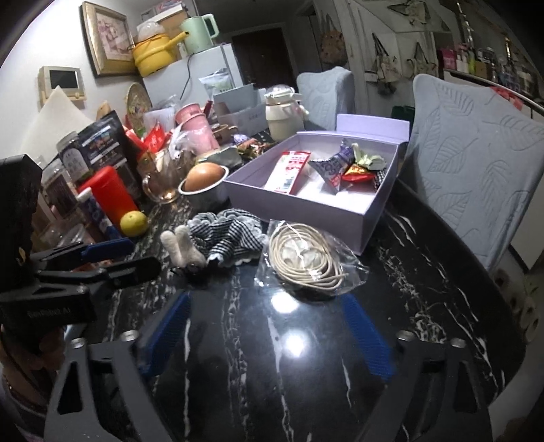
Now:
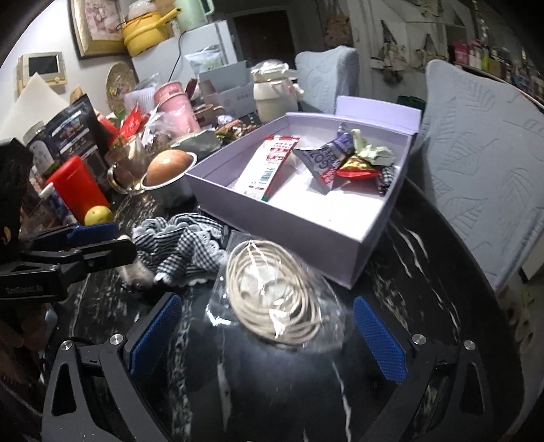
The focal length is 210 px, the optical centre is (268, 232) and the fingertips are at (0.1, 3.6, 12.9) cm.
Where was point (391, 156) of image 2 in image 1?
[383, 162]
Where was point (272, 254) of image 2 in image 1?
[304, 233]
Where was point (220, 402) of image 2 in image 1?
[272, 346]
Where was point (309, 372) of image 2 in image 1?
[339, 312]
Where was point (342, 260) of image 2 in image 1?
[352, 232]
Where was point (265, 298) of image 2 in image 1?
[302, 261]
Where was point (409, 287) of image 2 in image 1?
[403, 253]
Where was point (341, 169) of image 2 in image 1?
[345, 175]
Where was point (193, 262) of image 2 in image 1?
[241, 245]
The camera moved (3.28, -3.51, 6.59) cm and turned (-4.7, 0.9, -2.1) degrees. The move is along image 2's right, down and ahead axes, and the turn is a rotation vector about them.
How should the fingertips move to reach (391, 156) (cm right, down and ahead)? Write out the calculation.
Match in image 1: (383, 162)
Lens distortion: too large to triangulate
Depth by eye ≈ 21.2 cm
Right of the camera ≈ 15.1 cm
Down from the camera ≈ -9.2 cm
Offset = (right, down, depth) − fingertips = (15.1, -9.2, 21.2) − (0.1, 3.6, 12.9) = (15.0, -12.8, 8.3) cm
Is that point where the fingertips would close? no
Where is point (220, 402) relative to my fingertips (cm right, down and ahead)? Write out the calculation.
Match in image 1: (272, 346)
Lens distortion: too large to triangulate
Depth by eye ≈ 11.5 cm
Right of the camera ≈ -3.6 cm
Down from the camera ≈ 12.7 cm
Offset = (right, down, depth) − fingertips = (-3.6, 12.7, 11.5) − (0.1, 3.6, 12.9) = (-3.7, 9.1, -1.4) cm
Is that point where the fingertips would close? no
